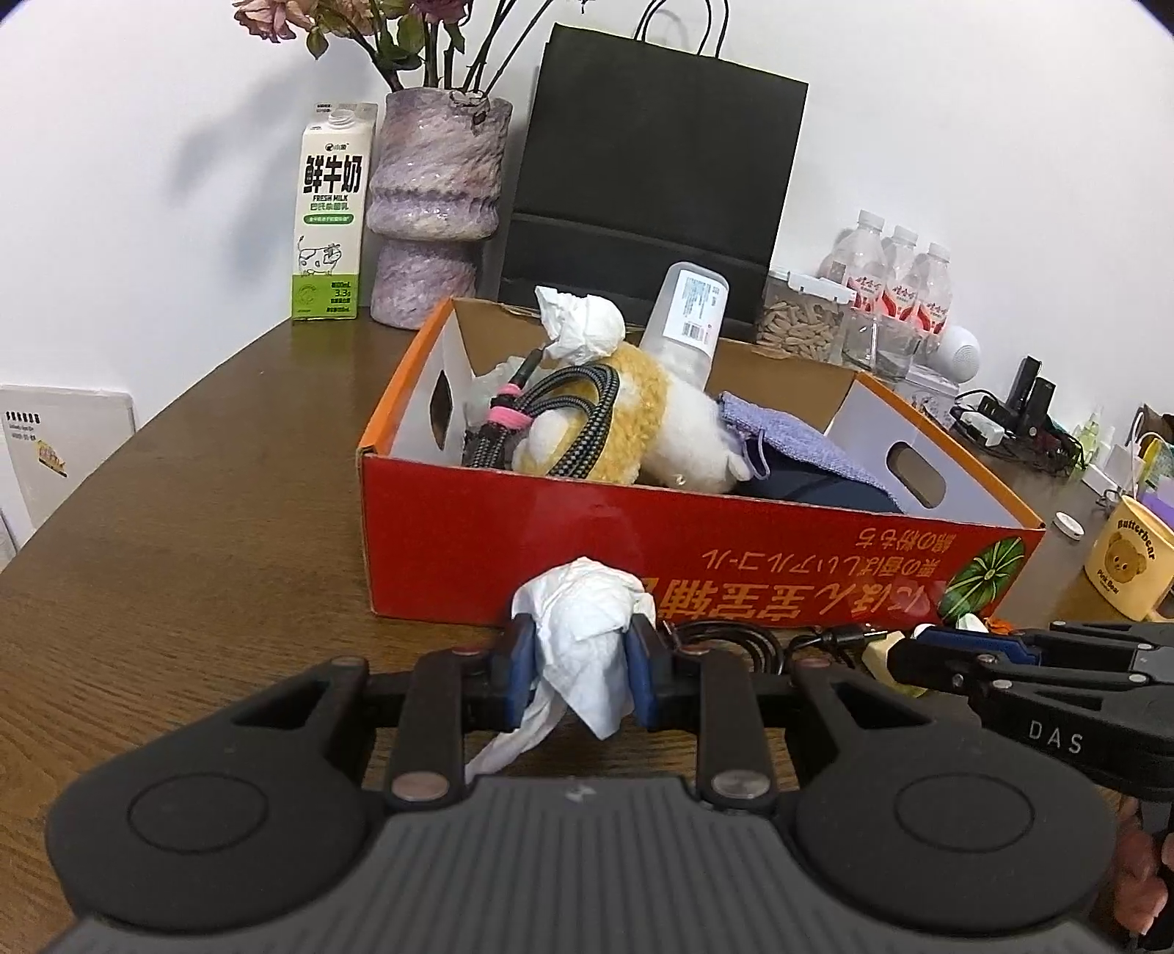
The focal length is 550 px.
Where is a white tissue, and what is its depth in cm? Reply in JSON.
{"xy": [585, 329], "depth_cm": 24.3}
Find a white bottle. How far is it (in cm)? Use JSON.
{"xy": [682, 329], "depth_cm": 29.9}
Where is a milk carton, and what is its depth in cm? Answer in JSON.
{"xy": [336, 144], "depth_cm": 41.6}
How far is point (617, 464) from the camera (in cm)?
24.8
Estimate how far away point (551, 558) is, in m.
0.18
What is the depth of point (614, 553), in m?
0.18
